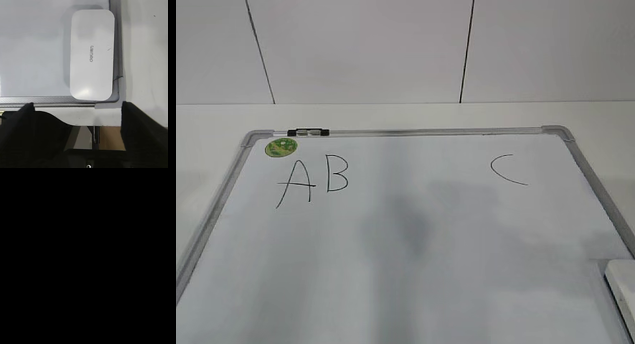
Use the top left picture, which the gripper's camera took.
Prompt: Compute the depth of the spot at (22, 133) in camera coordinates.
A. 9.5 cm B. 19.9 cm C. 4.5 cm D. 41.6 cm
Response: A. 9.5 cm

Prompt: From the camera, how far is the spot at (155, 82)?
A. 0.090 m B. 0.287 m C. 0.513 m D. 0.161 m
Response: B. 0.287 m

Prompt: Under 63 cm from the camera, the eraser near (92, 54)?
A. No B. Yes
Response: B. Yes

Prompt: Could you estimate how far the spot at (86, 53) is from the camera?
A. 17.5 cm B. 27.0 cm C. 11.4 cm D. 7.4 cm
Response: B. 27.0 cm

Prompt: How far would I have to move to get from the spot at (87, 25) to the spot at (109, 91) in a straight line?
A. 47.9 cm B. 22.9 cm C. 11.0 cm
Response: C. 11.0 cm

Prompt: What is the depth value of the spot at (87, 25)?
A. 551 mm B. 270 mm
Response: B. 270 mm

